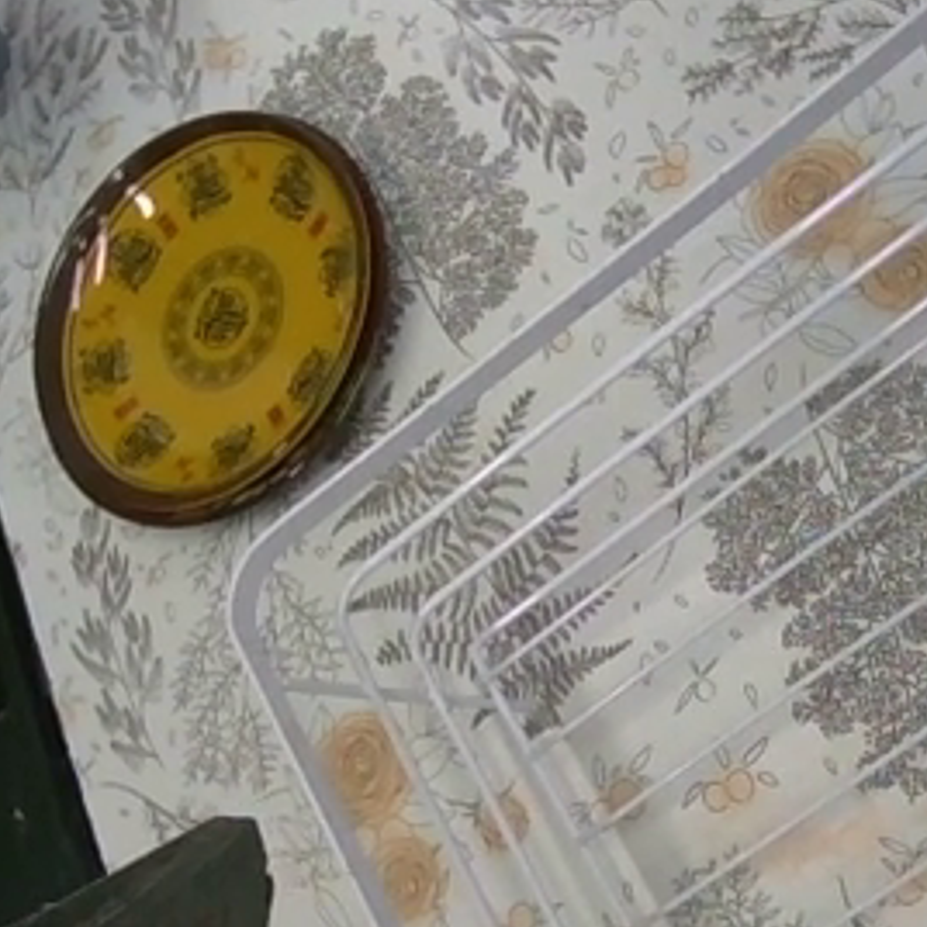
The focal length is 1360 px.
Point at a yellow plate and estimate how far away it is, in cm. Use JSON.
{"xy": [212, 309], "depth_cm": 50.5}
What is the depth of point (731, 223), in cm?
44.0
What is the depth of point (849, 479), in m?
0.411
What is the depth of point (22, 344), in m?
0.559
